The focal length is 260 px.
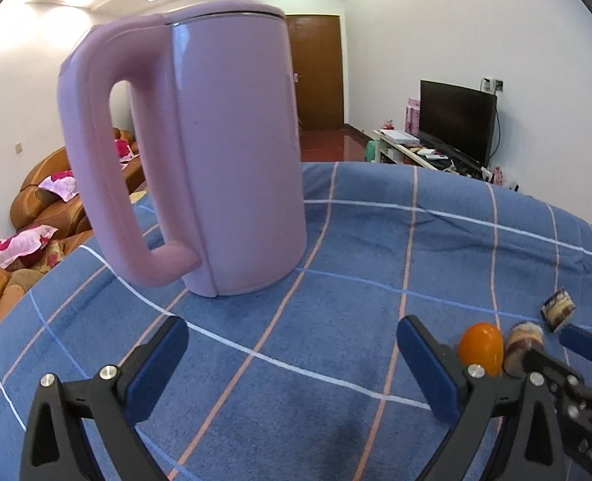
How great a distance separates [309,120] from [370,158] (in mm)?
1893

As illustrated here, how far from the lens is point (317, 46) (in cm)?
312.3

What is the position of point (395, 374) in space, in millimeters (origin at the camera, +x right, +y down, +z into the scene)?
(63, 84, 134)

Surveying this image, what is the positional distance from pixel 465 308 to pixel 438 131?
5.880 ft

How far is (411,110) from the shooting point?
1815 millimetres

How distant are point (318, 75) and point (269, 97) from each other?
4.16 m

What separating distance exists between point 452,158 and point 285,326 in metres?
1.69

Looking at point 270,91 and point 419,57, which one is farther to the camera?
point 419,57

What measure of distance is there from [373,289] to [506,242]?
15.0cm

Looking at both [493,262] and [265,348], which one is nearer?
[265,348]

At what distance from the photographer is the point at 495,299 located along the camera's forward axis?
6.70 inches

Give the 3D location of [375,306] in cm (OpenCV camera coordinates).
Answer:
(6.0, 5.0, 18.2)

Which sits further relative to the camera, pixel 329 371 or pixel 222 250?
pixel 222 250

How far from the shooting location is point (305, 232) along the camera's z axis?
9.66 inches

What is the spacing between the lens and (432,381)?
70 millimetres

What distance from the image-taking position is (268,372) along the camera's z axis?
0.14 meters

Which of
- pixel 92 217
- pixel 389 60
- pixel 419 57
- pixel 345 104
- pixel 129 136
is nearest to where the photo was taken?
pixel 92 217

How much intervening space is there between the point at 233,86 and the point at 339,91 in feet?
14.03

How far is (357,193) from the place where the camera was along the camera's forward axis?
256 millimetres

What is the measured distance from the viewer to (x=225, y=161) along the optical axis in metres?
0.14

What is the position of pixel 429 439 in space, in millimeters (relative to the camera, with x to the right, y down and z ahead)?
(78, 113, 95)

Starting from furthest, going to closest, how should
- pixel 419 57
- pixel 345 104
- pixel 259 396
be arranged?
pixel 345 104, pixel 419 57, pixel 259 396

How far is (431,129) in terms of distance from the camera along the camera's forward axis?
155.3 centimetres
